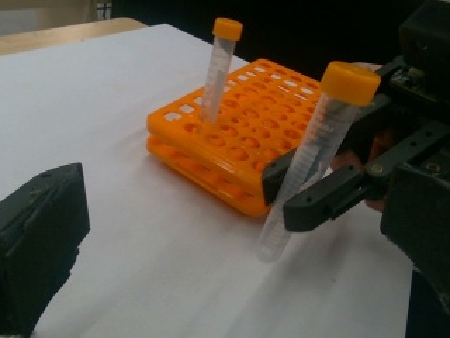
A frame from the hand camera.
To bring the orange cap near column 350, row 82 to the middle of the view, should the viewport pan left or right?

right

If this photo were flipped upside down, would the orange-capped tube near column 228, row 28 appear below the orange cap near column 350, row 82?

yes

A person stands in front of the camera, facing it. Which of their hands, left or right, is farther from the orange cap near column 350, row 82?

right

